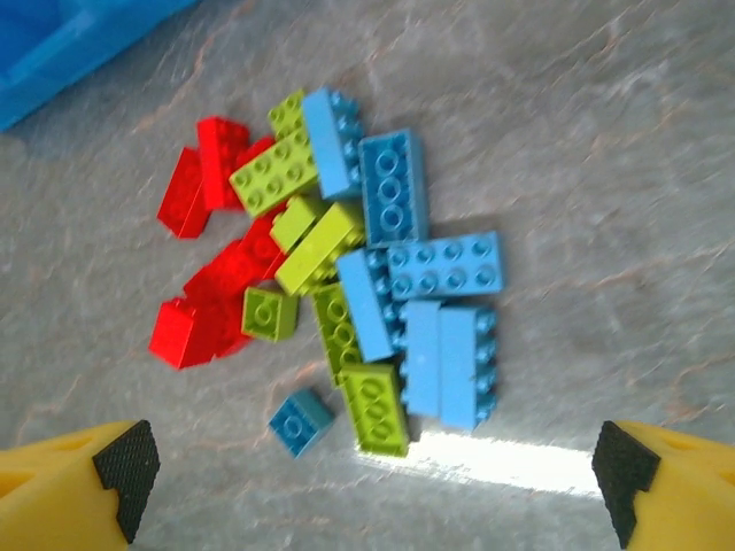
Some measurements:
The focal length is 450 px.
If a vertical line swept across the image from right to left, which would it hit last: the light-blue brick located at <392, 157> or the red lego located at <223, 138>?
=> the red lego
Exchanging the red lego located at <223, 138> with the lime brick located at <369, 383>, does the red lego located at <223, 138> travel toward the image's right or left side?
=> right
